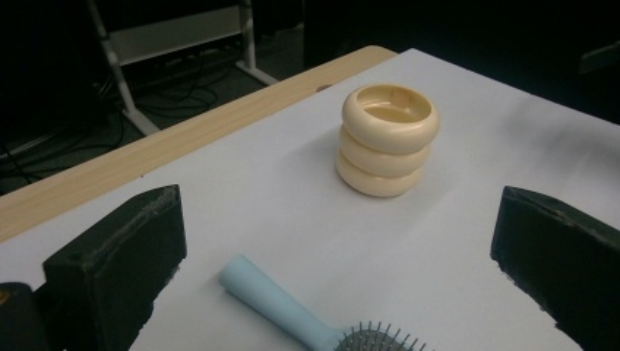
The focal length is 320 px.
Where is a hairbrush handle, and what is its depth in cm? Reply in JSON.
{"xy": [244, 280], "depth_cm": 26.1}
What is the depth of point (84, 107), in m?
1.297
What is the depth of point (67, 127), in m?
1.477
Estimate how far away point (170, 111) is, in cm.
166.3
